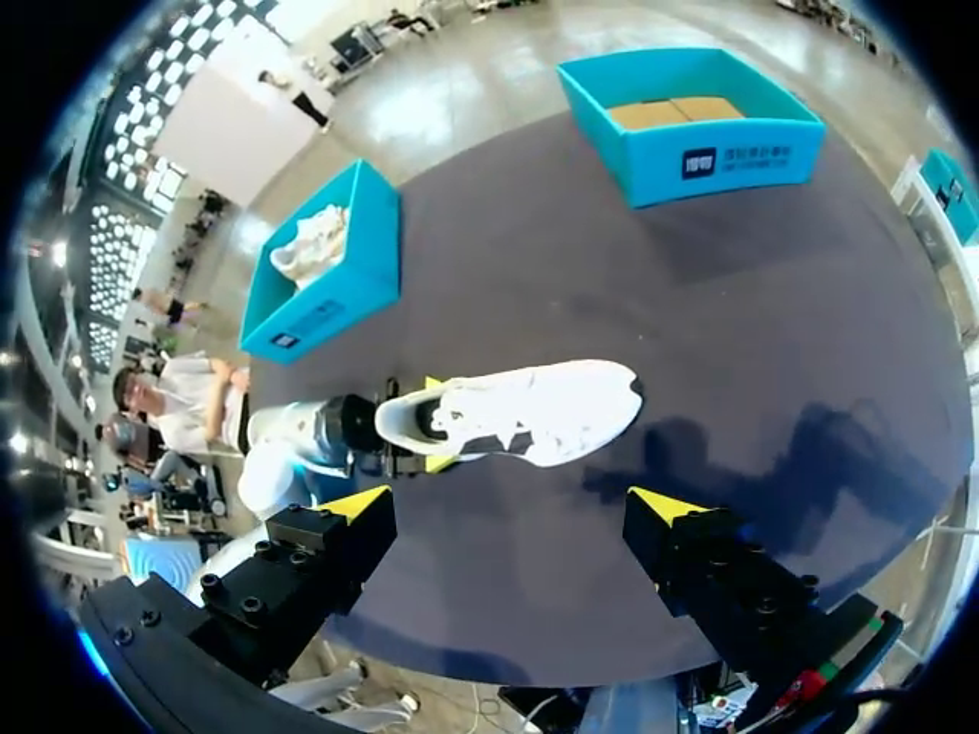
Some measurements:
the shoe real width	4 inches
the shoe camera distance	12 inches
